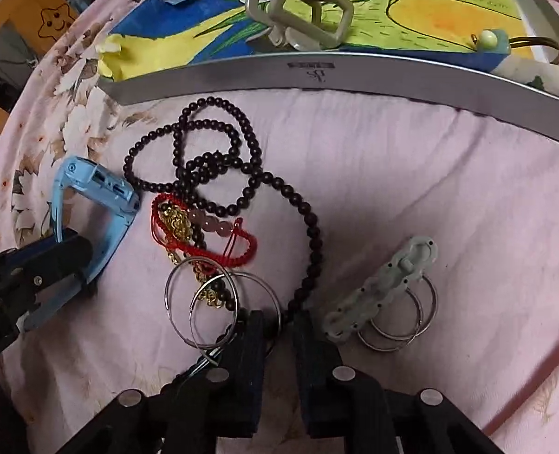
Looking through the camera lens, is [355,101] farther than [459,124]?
Yes

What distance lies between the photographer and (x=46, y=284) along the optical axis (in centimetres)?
10.9

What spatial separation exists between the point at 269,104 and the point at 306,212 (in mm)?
71

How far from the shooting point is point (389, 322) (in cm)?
10.3

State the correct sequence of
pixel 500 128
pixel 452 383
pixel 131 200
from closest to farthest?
pixel 452 383 → pixel 500 128 → pixel 131 200

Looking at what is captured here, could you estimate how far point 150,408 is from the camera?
0.063 m

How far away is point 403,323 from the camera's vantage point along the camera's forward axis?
10.1cm

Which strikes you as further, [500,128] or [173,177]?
[173,177]

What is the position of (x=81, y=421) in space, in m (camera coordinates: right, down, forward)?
(-0.132, 0.125, 0.120)

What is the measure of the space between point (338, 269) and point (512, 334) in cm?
8.4

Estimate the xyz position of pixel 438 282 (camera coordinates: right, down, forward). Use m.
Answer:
(0.064, 0.021, 0.101)

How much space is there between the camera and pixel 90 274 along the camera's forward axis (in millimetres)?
145

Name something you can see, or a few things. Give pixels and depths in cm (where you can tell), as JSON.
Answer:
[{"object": "silver rings", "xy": [210, 309]}, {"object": "tray", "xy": [376, 82], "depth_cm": 12.4}, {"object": "black bead necklace", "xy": [267, 178]}]

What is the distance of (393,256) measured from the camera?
109mm

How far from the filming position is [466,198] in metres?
0.106

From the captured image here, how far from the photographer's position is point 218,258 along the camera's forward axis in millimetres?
132

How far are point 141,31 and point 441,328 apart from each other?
12.65 inches

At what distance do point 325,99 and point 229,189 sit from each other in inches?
2.78
